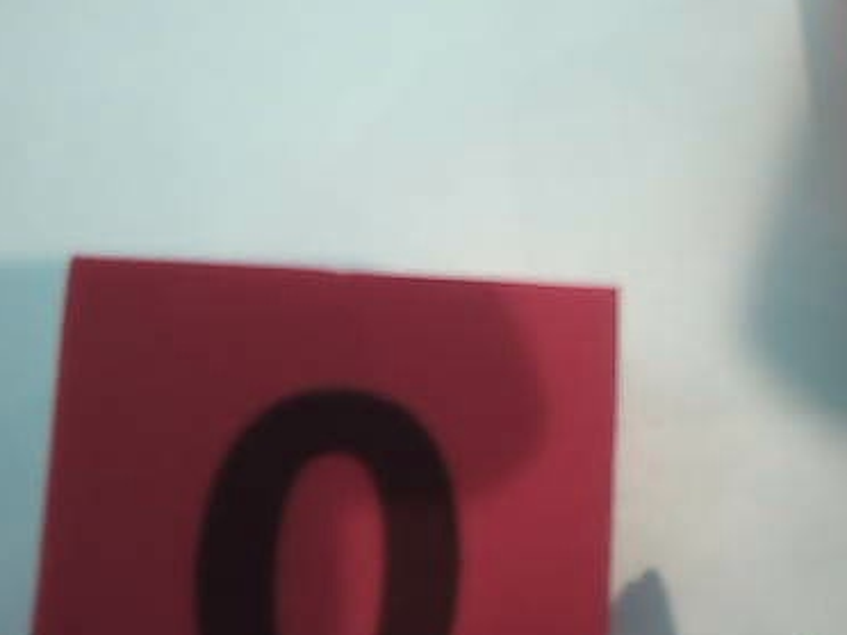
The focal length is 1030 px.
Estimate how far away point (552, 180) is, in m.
0.148
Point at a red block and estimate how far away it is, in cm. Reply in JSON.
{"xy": [331, 497], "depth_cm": 8.9}
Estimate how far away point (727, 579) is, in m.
0.142
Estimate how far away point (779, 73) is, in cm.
15.3
